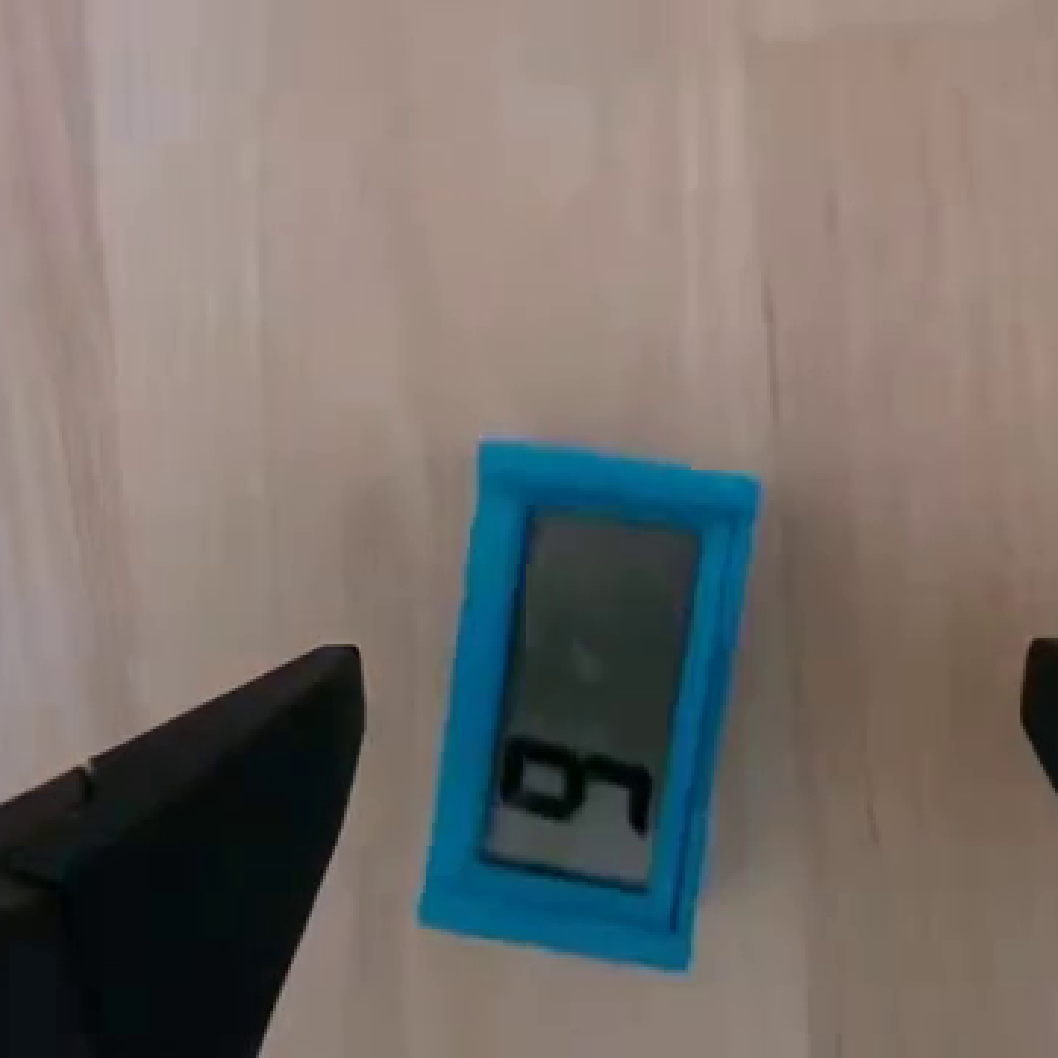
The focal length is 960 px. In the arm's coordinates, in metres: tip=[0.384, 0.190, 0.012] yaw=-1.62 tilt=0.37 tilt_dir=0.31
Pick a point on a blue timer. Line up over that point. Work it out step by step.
Blue timer: at (609, 539)
Where the gripper would land: (713, 670)
Gap right in the image ≈ -0.014 m
Gap up in the image ≈ 0.016 m
Image right, in the arm's axes = (cos(yaw), sin(yaw)) = (cos(-1.62), sin(-1.62)) = (-0.049, -0.999)
Image up, in the arm's axes = (-sin(yaw), cos(yaw)) = (0.999, -0.049)
Move = gap right × image right + gap up × image up = -0.014 × (-0.049, -0.999) + 0.016 × (0.999, -0.049) = (0.017, 0.013) m
Target = tip + move = (0.384, 0.190) + (0.017, 0.013) = (0.401, 0.203) m
Length of the move = √(0.017² + 0.013²) = 0.021 m
Lined up before moving (within 0.02 m)? 0.021 ≥ 0.02, so no
